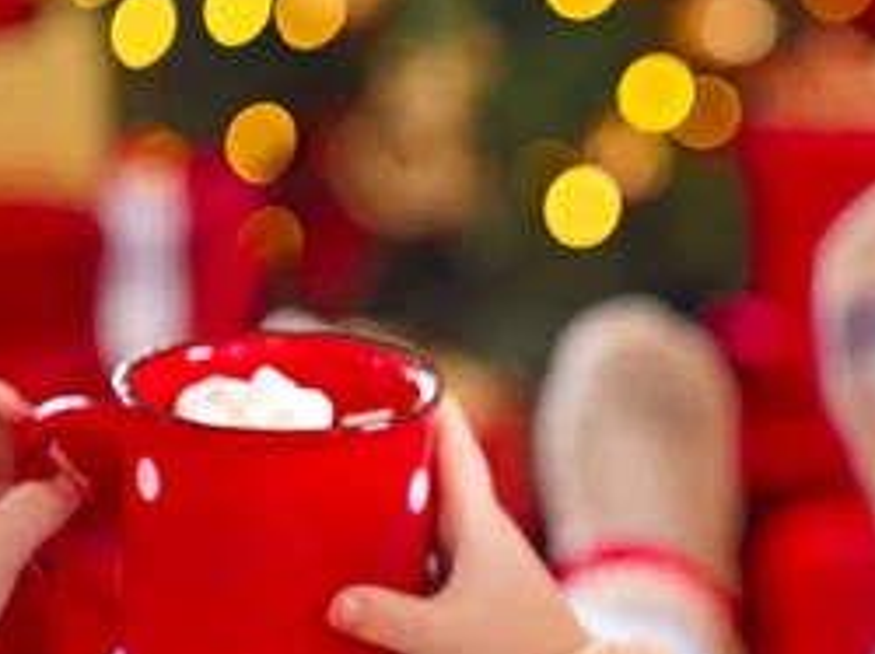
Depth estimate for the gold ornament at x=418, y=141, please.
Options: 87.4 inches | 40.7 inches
87.4 inches
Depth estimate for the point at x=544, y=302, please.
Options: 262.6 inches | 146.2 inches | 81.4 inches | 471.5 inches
81.4 inches
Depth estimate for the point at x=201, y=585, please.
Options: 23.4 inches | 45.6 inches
45.6 inches
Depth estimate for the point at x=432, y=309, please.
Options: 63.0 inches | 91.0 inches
91.0 inches
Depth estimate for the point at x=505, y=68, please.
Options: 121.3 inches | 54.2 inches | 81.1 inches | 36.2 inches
81.1 inches
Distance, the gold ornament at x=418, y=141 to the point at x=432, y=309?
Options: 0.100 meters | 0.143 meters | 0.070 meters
0.143 meters
